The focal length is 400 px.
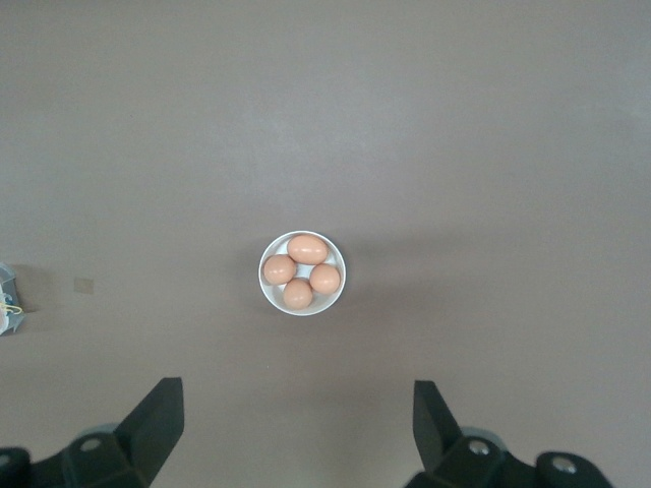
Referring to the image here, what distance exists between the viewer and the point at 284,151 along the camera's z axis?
0.558 m

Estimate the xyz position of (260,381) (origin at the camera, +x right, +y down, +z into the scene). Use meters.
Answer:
(-0.104, 0.212, 0.610)

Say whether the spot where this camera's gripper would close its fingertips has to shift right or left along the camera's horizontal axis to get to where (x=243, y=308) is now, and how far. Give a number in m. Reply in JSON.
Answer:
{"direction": "left", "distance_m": 0.116}

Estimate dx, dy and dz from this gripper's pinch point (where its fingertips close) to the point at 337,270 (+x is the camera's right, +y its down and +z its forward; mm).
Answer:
(24, -24, 386)

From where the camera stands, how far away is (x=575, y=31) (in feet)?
1.749

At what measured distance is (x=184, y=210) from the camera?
22.50 inches

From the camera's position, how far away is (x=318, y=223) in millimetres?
574

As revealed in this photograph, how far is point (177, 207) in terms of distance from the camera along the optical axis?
1.872ft

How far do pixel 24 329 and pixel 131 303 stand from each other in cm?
17.4

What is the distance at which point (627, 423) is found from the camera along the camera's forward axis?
61.2cm

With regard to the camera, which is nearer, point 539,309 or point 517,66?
point 517,66

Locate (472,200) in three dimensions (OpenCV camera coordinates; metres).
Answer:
(0.209, -0.065, 0.568)

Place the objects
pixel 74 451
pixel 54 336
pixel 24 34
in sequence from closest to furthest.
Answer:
pixel 74 451, pixel 24 34, pixel 54 336

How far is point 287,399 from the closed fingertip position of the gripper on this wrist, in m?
0.488

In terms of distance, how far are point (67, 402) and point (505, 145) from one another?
2.526 ft

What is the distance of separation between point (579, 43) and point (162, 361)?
759 mm

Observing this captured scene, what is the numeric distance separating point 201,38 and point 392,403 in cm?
60.2

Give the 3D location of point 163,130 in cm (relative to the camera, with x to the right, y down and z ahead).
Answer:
(-23.3, -16.3, 55.4)

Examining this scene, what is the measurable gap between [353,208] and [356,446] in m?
0.378

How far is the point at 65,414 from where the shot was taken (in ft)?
2.024

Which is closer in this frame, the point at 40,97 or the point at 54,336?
the point at 40,97

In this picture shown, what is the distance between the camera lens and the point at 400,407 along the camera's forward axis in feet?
2.013

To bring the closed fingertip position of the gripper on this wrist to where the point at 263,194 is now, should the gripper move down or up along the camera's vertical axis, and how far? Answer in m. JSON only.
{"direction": "up", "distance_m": 0.133}

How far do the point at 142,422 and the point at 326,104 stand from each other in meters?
0.501

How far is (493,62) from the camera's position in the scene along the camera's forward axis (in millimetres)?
539

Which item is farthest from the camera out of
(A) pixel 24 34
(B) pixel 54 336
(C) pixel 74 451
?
(B) pixel 54 336

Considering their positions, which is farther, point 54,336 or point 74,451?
point 54,336
